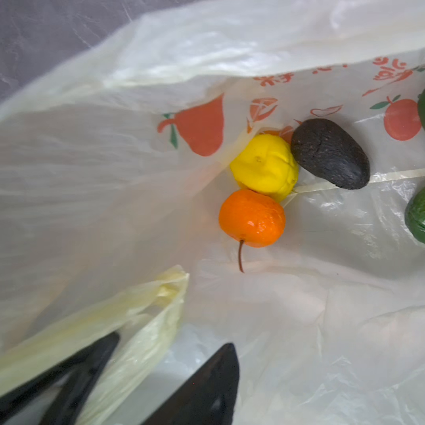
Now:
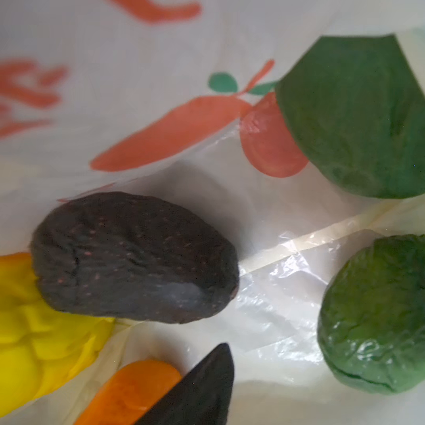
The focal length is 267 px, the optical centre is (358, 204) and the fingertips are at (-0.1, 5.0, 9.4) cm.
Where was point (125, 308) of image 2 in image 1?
[330, 167]
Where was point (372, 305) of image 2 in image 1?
out of view
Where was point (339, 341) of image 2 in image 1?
[422, 210]
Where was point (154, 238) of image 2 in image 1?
[349, 143]
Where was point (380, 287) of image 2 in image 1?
out of view
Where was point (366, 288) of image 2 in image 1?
out of view
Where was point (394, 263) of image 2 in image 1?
out of view
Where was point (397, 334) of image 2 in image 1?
out of view
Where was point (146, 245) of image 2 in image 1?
[347, 144]
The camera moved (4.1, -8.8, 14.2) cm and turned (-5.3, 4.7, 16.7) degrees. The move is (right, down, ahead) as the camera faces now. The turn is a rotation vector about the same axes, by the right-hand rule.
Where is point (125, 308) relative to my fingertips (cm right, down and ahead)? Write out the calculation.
Same point in image 1: (330, 167)
Lens distortion: small
Without the rotation = (330, 167) rotated by (5.3, -4.7, -16.7) degrees = (294, 154)
Disparity in x = 294 − 125 = 169 px
Pixels from centre = 294 − 358 = -64 px
Depth = (focal length × move right − pixels from centre × move ahead) / disparity = (267 × 4.1 − (-64) × 14.2) / 169 = (1094.7 − (-908.8)) / 169 = 2003.5 / 169 = 11.9 cm
Right of the camera ≈ -10.4 cm
Down from the camera ≈ 4.3 cm
From the fingertips = (right, down, depth) − fingertips = (-10.4, 4.3, 11.9) − (-0.1, 5.0, 9.4) = (-10.3, -0.7, 2.5) cm
If I closed now, would that point be between the fingertips? no
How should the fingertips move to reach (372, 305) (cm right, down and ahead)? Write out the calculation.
Same point in image 1: out of view, so can't triangulate
Depth by eye ≈ 11.1 cm
Right of the camera ≈ 0.6 cm
Down from the camera ≈ 3.9 cm
From the fingertips = (right, down, depth) − fingertips = (0.6, 3.9, 11.1) − (-0.1, 5.0, 9.4) = (0.7, -1.1, 1.7) cm
If I closed now, would that point be between the fingertips? no
